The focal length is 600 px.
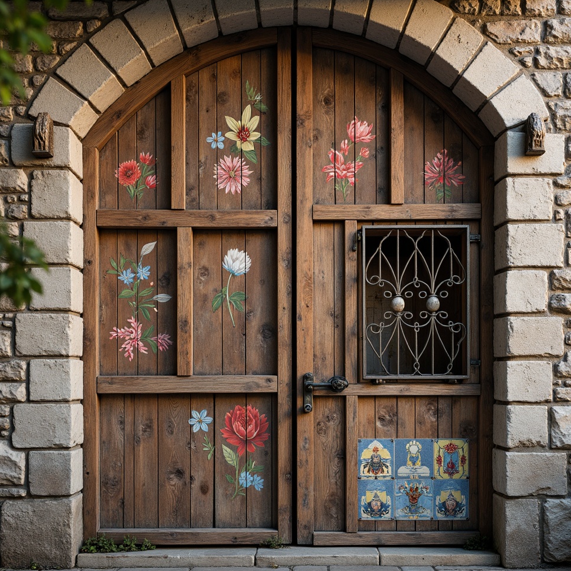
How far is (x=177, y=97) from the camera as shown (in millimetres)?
3740

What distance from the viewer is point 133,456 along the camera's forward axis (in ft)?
12.1

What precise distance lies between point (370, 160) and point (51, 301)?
2.11m

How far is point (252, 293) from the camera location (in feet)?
12.3

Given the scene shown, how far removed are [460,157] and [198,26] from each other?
5.87ft

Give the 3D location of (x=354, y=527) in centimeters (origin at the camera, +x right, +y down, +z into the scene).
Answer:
(42, 146, 363)

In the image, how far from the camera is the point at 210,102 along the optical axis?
3782mm

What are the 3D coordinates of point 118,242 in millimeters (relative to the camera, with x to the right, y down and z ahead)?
(-1050, -268, 3764)

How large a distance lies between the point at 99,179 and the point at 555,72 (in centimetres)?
284

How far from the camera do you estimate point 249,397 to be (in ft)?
12.2

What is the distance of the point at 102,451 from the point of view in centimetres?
370

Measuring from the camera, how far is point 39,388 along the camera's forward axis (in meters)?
3.44

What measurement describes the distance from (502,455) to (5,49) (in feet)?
12.3

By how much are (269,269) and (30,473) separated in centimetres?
182

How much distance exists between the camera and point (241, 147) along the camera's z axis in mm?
3775

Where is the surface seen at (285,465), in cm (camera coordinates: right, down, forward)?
(0, 110, 366)

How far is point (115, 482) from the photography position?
3.69 m

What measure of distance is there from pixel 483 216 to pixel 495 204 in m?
0.10
